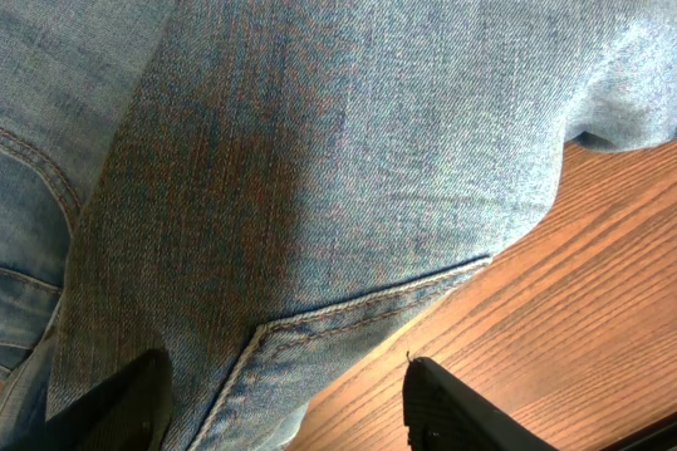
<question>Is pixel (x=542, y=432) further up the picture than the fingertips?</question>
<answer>No.</answer>
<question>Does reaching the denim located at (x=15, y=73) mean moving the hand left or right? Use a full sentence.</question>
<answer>Compared with the jaws, the denim located at (x=15, y=73) is off to the left.</answer>
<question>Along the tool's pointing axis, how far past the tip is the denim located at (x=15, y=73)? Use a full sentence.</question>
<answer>The along-axis distance from the fingertips to the denim located at (x=15, y=73) works out to 109mm.</answer>
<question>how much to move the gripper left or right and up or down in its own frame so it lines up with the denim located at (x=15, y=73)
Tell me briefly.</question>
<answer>It's 115mm left and 56mm up.</answer>
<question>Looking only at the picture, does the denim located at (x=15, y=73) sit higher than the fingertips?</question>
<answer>Yes.</answer>
